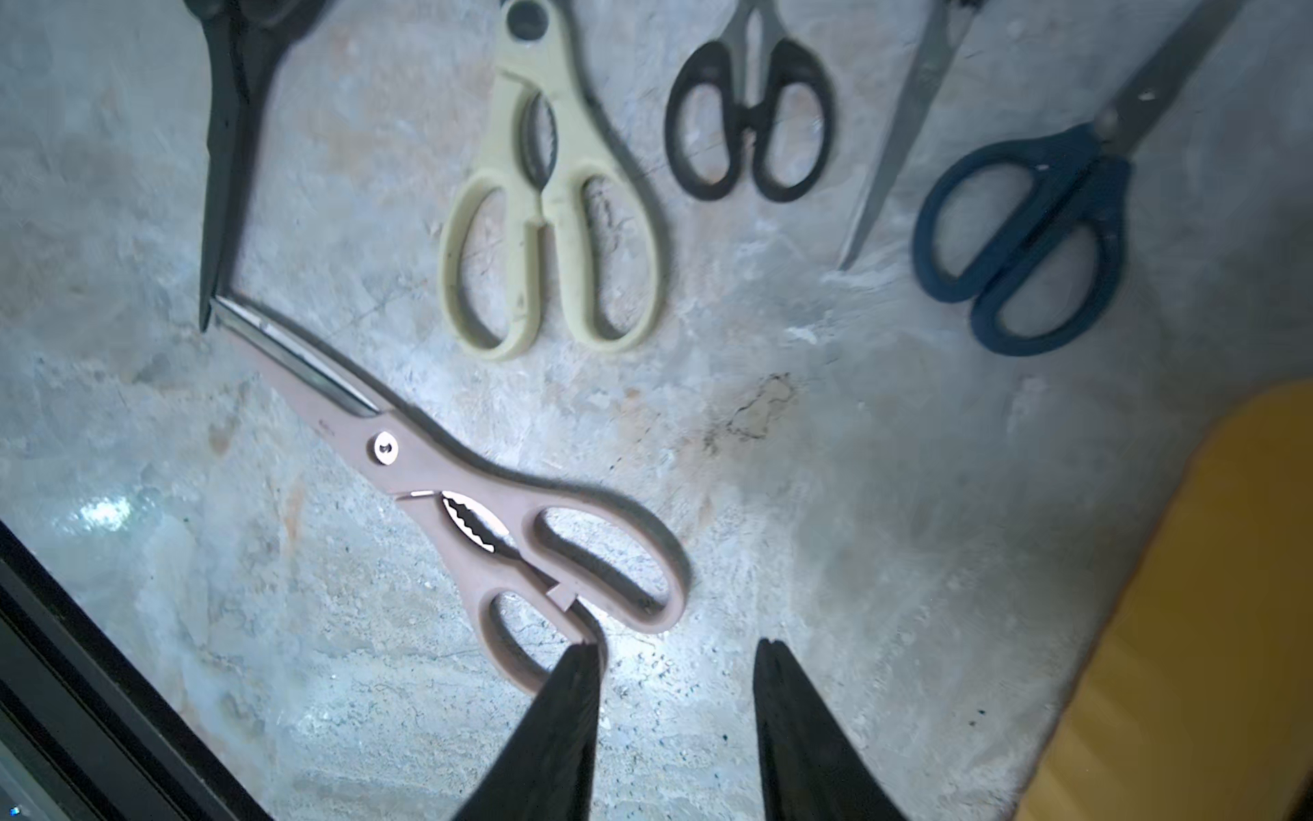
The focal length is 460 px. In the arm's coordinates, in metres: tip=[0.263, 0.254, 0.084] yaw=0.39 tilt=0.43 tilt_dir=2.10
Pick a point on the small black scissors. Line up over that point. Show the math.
Small black scissors: at (718, 63)
Where the gripper would land: (684, 537)
Error right in the image: about 0.011 m
Error up in the image: about 0.163 m
Image right, in the arm's axes = (cos(yaw), sin(yaw)) = (cos(0.39), sin(0.39)) = (0.925, 0.380)
Image up, in the arm's axes = (-sin(yaw), cos(yaw)) = (-0.380, 0.925)
Move = error right * image right + error up * image up = 0.011 * (0.925, 0.380) + 0.163 * (-0.380, 0.925) = (-0.052, 0.155) m
Target = tip + move = (0.263, 0.254) + (-0.052, 0.155) = (0.211, 0.409) m
Length of the move = sqrt((-0.052)^2 + 0.155^2) = 0.163 m
Lined up to begin with (within 0.02 m)? 0.163 >= 0.02, so no
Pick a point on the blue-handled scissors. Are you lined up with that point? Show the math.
Blue-handled scissors: at (1078, 163)
Where the gripper would land: (684, 537)
Error right in the image: about 0.134 m
Error up in the image: about 0.126 m
Image right, in the arm's axes = (cos(yaw), sin(yaw)) = (cos(0.39), sin(0.39)) = (0.925, 0.380)
Image up, in the arm's axes = (-sin(yaw), cos(yaw)) = (-0.380, 0.925)
Move = error right * image right + error up * image up = 0.134 * (0.925, 0.380) + 0.126 * (-0.380, 0.925) = (0.076, 0.167) m
Target = tip + move = (0.263, 0.254) + (0.076, 0.167) = (0.339, 0.421) m
Length of the move = sqrt(0.076^2 + 0.167^2) = 0.183 m
Lined up (within 0.02 m)? 0.183 >= 0.02, so no
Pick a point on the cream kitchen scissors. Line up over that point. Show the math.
Cream kitchen scissors: at (535, 53)
Where the gripper would land: (684, 537)
Error right in the image: about -0.055 m
Error up in the image: about 0.168 m
Image right, in the arm's axes = (cos(yaw), sin(yaw)) = (cos(0.39), sin(0.39)) = (0.925, 0.380)
Image up, in the arm's axes = (-sin(yaw), cos(yaw)) = (-0.380, 0.925)
Move = error right * image right + error up * image up = -0.055 * (0.925, 0.380) + 0.168 * (-0.380, 0.925) = (-0.115, 0.135) m
Target = tip + move = (0.263, 0.254) + (-0.115, 0.135) = (0.148, 0.389) m
Length of the move = sqrt((-0.115)^2 + 0.135^2) = 0.177 m
Lined up to begin with (within 0.02 m)? 0.177 >= 0.02, so no
